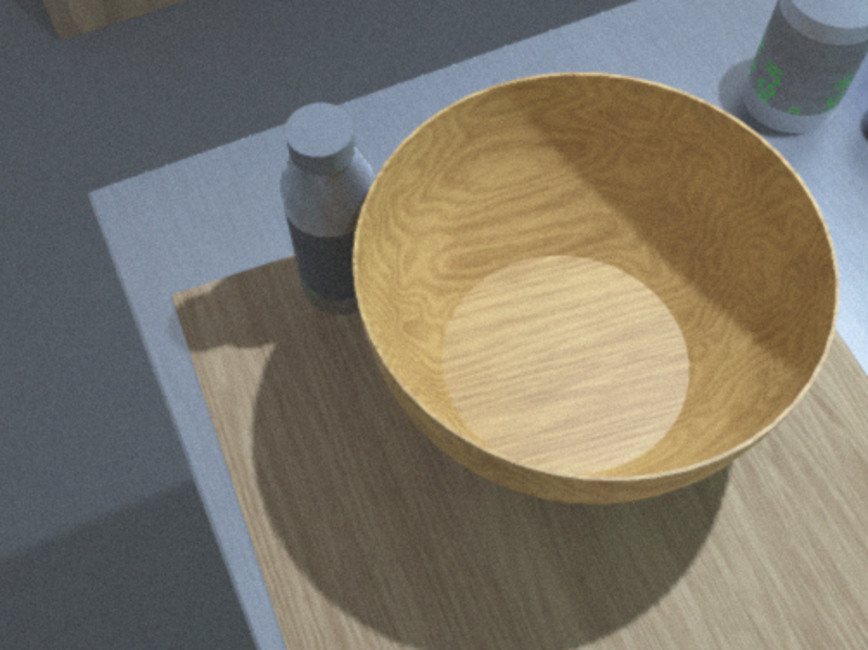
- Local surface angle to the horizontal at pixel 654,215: 60°
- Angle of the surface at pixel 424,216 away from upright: 21°
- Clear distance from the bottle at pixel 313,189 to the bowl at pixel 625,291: 0.005 metres
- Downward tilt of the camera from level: 60°
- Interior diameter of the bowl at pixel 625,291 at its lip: 0.203 metres
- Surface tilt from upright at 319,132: 90°
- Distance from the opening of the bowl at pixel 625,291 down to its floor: 0.096 metres
